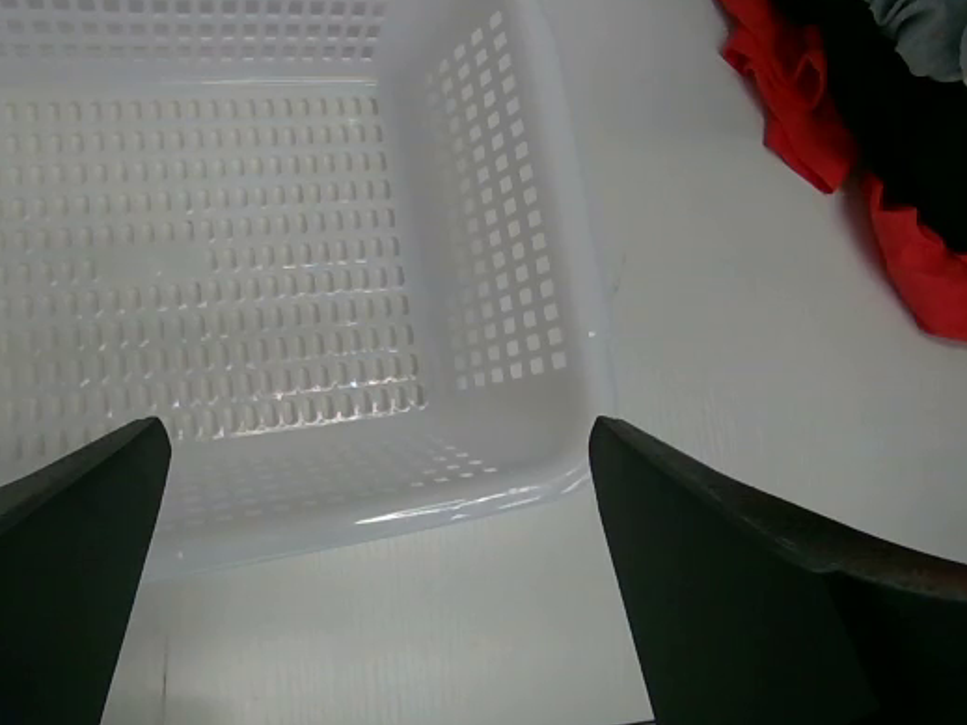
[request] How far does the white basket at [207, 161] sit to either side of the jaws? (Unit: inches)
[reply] 3.5in left
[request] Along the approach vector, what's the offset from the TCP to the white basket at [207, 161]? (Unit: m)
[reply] 0.225m
